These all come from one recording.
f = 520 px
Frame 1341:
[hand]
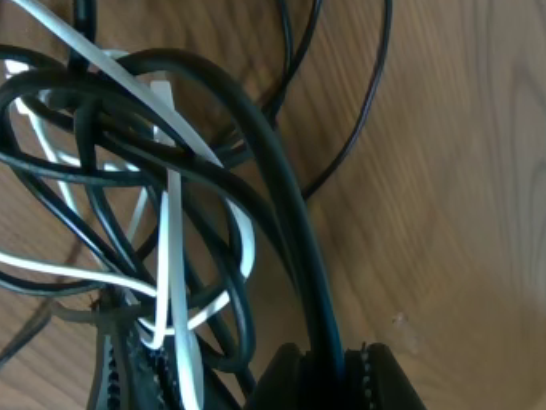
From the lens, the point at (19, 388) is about 0.318 m away.
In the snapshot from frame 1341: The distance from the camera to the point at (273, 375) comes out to 0.080 m.
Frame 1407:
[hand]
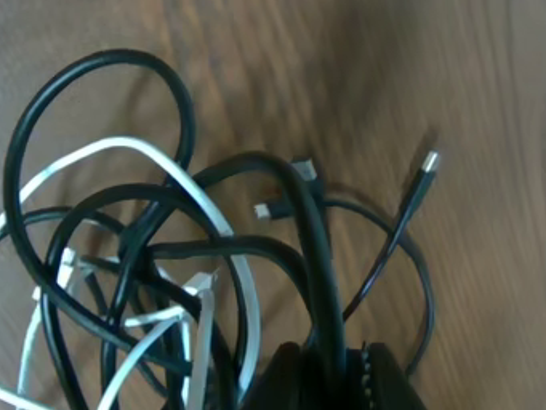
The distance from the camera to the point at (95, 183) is 0.263 m.
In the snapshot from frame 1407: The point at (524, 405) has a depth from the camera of 0.415 m.
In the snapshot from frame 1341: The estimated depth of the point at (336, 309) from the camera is 0.440 m.
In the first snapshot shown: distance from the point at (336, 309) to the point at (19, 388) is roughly 0.233 m
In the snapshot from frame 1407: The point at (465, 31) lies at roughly 0.326 m from the camera.
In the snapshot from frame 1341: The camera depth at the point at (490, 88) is 0.413 m.
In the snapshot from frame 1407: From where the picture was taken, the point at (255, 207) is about 0.294 m away.
